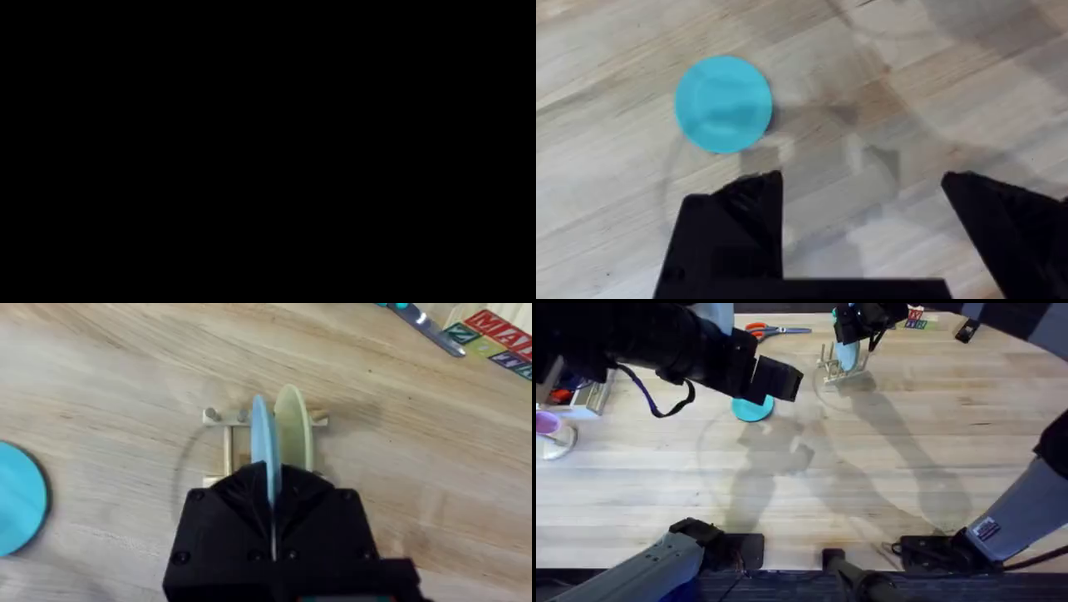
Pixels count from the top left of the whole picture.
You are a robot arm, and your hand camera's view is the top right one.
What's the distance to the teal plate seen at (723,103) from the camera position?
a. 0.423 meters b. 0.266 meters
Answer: a
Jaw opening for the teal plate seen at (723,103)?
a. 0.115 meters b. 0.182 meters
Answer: a
